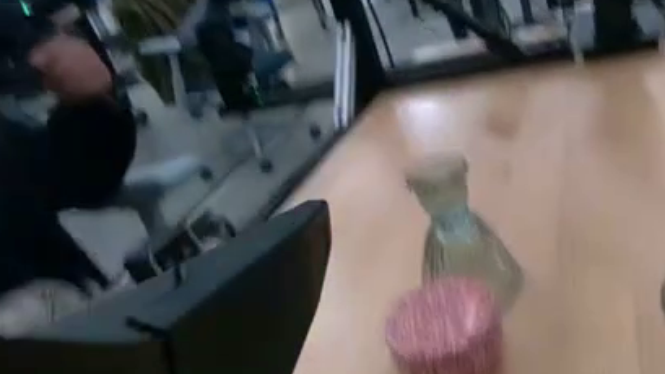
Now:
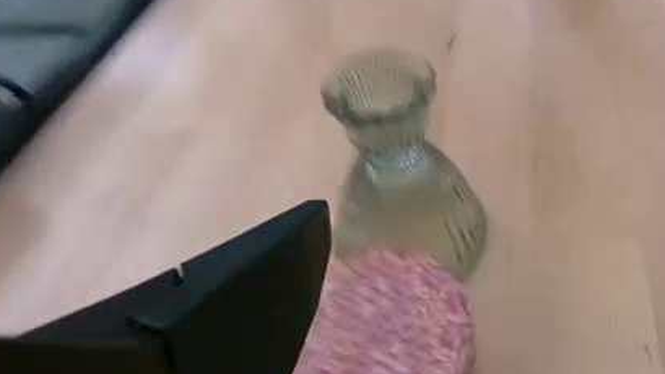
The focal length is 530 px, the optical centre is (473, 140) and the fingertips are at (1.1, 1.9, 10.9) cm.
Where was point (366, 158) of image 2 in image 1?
[433, 223]
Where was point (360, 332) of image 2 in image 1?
[427, 313]
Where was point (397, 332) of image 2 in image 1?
[449, 312]
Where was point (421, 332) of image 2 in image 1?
[463, 312]
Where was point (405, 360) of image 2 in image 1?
[453, 326]
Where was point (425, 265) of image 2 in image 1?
[469, 281]
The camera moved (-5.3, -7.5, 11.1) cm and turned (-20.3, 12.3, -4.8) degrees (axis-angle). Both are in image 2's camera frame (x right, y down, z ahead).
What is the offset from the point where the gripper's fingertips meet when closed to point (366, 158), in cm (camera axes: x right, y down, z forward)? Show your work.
In image 1: (433, 223)
Lens distortion: small
Without the rotation = (433, 223) rotated by (20.3, -12.3, 4.8) degrees = (314, 23)
Disparity in y = 23 - 158 = -135 px
Pixels from centre = 23 - 140 = -117 px
Depth = (focal length × move down - pixels from centre × move ahead) / disparity = (530 × (-7.5) - (-117) × 11.1) / (-135) = (-3975 - (-1298.7)) / (-135) = -2676.3 / (-135) = 19.8 cm
Right of the camera = (x - centre x) × depth / focal length = (366 - 473) × 19.8 / 530 = -4.0 cm
Down from the camera = (y - centre y) × depth / focal length = (158 - 140) × 19.8 / 530 = 0.7 cm
Offset = (right, down, depth) - fingertips = (-4.0, 0.7, 19.8) - (1.1, 1.9, 10.9) = (-5.1, -1.2, 8.9) cm
Between the fingers? no
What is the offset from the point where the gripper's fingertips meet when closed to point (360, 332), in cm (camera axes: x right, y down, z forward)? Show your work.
In image 1: (427, 313)
Lens distortion: small
Without the rotation = (427, 313) rotated by (20.3, -12.3, 4.8) degrees = (306, 113)
Disparity in y = 113 - 332 = -219 px
Pixels from centre = 113 - 140 = -27 px
Depth = (focal length × move down - pixels from centre × move ahead) / disparity = (530 × (-7.5) - (-27) × 11.1) / (-219) = (-3975 - (-299.7)) / (-219) = -3675.3 / (-219) = 16.8 cm
Right of the camera = (x - centre x) × depth / focal length = (360 - 473) × 16.8 / 530 = -3.6 cm
Down from the camera = (y - centre y) × depth / focal length = (332 - 140) × 16.8 / 530 = 6.1 cm
Offset = (right, down, depth) - fingertips = (-3.6, 6.1, 16.8) - (1.1, 1.9, 10.9) = (-4.7, 4.2, 5.9) cm
Between the fingers? no
